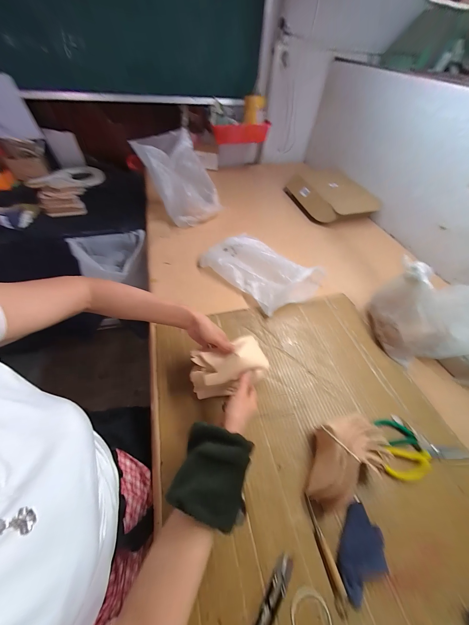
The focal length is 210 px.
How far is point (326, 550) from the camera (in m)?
0.326
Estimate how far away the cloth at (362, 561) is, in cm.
33.6
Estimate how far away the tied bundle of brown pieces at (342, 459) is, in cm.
38.3
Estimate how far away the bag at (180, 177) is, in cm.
82.8
